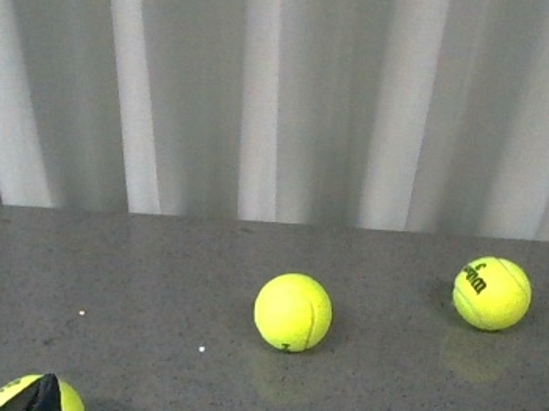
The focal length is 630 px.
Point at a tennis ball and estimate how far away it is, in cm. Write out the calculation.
Position in the image: (291, 302)
Edges: (254, 312), (330, 312)
Size in pixels = 330 - 254 = 76 px
True size ~ 6.6 cm
Depth = focal length * true size / size in pixels = 630 * 6.6 / 76 = 54.7 cm
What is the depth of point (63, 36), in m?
0.688
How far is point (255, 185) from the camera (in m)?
0.744
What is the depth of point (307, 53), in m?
0.658
